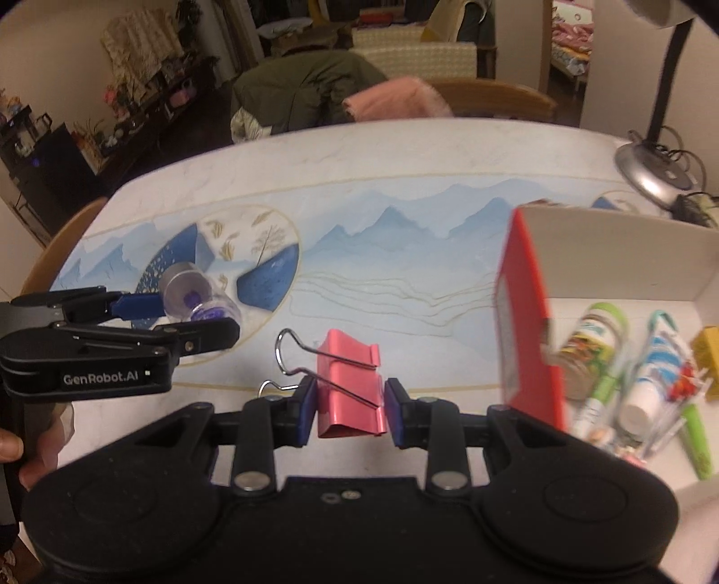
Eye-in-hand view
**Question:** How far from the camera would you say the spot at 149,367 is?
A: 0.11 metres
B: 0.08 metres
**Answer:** A

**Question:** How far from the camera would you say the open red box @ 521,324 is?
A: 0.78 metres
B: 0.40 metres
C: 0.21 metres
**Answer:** C

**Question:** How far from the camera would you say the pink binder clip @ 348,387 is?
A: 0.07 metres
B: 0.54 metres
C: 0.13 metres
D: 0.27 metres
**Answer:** C

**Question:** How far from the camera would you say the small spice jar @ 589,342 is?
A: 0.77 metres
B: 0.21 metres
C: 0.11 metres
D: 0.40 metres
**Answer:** B

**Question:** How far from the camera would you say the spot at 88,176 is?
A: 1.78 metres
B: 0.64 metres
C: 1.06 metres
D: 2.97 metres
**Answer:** A

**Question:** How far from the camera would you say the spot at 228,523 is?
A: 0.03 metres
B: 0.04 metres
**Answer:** B

